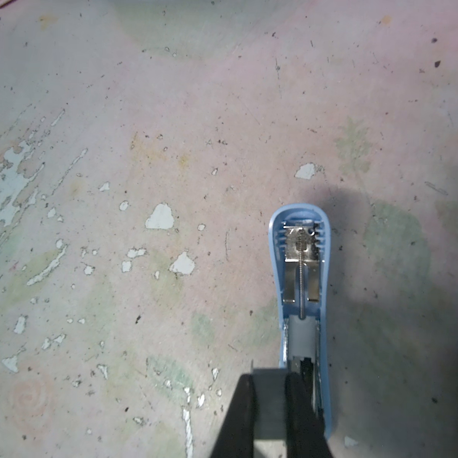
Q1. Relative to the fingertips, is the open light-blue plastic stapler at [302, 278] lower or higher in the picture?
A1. higher

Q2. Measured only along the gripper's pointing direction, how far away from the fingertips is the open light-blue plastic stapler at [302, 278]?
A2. 0.046 m

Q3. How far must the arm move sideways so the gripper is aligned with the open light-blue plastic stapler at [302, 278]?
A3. right: 0.020 m

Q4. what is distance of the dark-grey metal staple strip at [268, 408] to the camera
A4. 0.084 m

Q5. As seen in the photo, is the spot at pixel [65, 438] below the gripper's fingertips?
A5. yes

